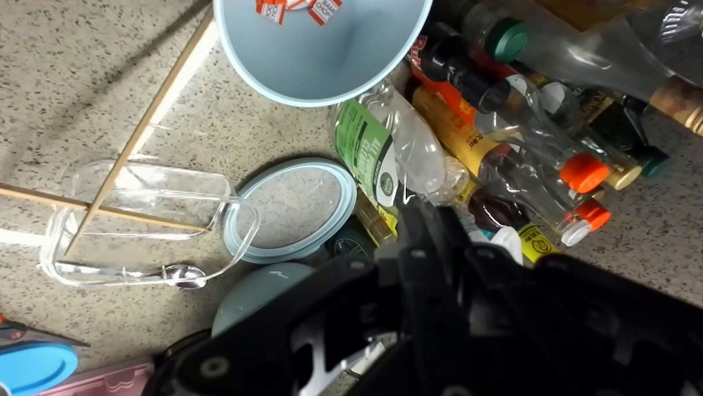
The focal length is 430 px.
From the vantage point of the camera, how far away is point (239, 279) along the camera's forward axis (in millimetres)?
642

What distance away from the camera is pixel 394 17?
1.279ft

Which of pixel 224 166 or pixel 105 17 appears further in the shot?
pixel 224 166

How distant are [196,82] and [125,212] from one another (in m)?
0.144

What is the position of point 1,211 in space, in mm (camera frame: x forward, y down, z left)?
(396, 12, 317)

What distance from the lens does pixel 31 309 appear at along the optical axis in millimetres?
491

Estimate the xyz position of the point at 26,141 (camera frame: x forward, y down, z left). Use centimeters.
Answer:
(36.6, -4.8, 27.3)

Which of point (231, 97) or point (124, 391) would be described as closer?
point (231, 97)

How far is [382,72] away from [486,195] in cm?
18.1

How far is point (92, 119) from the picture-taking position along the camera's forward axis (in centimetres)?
38.1

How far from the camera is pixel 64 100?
0.359 m

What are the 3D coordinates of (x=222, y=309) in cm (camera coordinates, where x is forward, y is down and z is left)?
(60.1, 15.4, 17.8)

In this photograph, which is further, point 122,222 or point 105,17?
point 122,222

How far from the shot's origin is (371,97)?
0.475m

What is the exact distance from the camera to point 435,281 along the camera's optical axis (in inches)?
4.22

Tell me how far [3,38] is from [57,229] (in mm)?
198

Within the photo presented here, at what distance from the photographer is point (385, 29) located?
1.299ft

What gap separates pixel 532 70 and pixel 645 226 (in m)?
0.354

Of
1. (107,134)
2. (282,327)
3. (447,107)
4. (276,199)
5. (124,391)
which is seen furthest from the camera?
(124,391)

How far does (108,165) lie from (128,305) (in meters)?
0.232

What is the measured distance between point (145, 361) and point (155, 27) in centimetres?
51.5

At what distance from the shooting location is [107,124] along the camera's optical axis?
1.281 feet

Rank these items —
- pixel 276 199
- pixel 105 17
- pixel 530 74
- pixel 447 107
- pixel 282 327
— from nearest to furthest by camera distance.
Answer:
pixel 282 327, pixel 105 17, pixel 530 74, pixel 447 107, pixel 276 199
